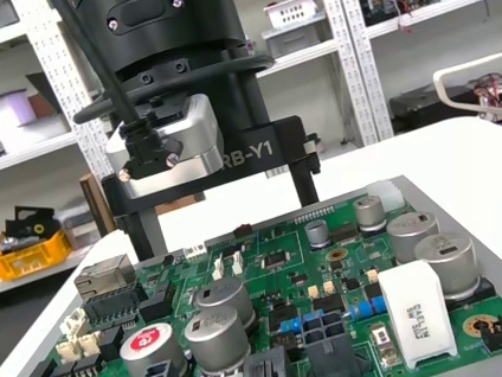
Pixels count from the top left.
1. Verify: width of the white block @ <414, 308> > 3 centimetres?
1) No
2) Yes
1)
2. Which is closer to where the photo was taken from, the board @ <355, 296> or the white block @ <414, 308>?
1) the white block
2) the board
1)
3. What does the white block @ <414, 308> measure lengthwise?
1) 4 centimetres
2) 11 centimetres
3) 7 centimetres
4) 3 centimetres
4)
